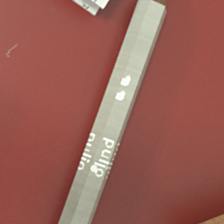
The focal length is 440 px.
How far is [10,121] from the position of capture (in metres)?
0.145

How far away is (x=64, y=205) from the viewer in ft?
0.476

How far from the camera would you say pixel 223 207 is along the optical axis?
16.9 cm

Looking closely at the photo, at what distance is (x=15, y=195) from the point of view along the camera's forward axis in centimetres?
14.6

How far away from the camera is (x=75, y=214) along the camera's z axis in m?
0.142

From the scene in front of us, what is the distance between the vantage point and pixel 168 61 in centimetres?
16.1

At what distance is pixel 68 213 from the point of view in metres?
0.143
